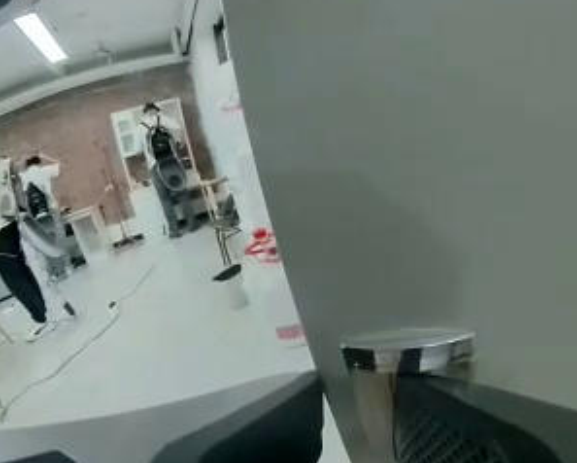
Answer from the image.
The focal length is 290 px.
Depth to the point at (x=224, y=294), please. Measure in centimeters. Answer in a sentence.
From where the picture was taken, the point at (x=224, y=294) is about 203.2 centimeters away.
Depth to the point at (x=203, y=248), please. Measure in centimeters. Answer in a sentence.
From where the picture was taken, the point at (x=203, y=248) is about 328.2 centimeters away.
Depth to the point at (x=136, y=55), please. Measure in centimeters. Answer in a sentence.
From where the picture was taken, the point at (x=136, y=55) is about 386.1 centimeters away.
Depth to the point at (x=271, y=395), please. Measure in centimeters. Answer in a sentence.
From where the picture was taken, the point at (x=271, y=395) is about 8.8 centimeters away.
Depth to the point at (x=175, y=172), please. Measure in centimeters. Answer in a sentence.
From where the picture was taken, the point at (x=175, y=172) is about 397.9 centimeters away.
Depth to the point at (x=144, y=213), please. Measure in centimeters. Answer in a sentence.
From where the picture was taken, the point at (x=144, y=213) is about 423.3 centimeters away.
